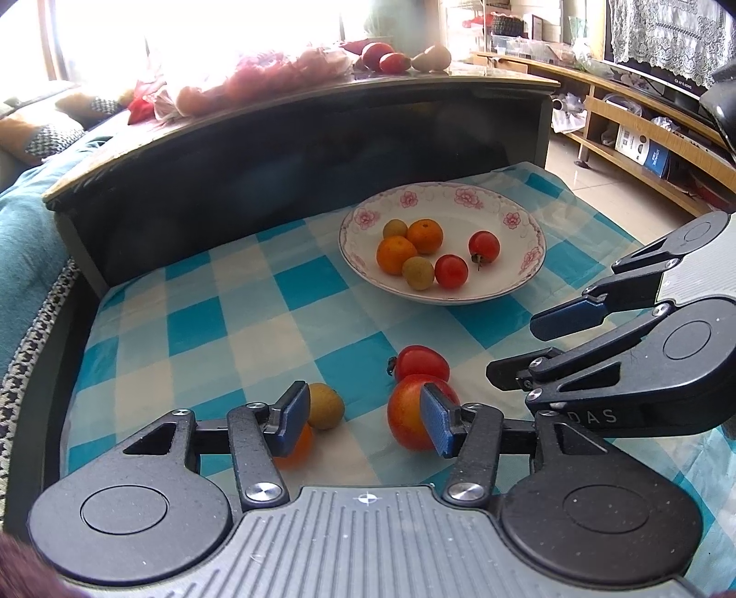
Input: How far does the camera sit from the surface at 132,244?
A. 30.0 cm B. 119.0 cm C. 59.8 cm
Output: A
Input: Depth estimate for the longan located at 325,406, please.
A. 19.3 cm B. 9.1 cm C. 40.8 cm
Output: A
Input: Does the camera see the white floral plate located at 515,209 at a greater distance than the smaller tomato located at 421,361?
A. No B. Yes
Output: B
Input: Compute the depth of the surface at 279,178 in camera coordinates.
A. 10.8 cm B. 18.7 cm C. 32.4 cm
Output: C
